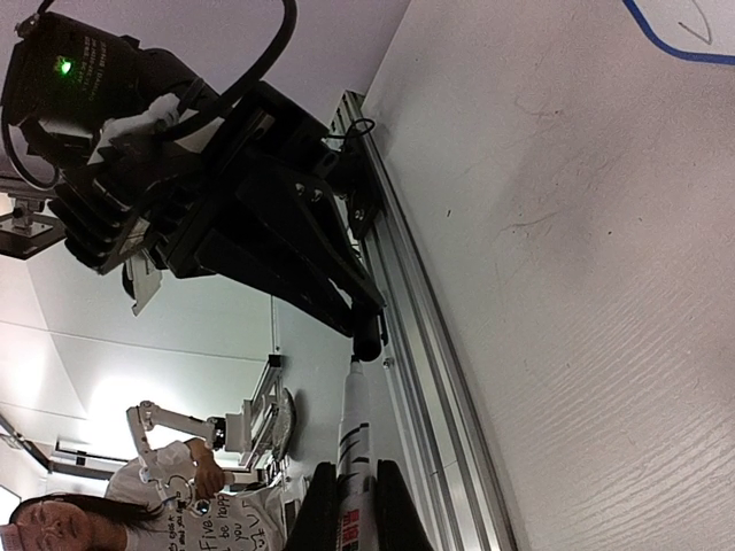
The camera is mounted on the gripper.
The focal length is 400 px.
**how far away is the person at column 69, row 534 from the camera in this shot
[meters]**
~0.624 m

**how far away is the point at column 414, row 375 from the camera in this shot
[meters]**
~0.351 m

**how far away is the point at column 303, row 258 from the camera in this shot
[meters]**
~0.167 m

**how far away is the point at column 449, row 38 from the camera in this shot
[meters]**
~0.389 m

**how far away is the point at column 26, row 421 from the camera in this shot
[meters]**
~2.240 m

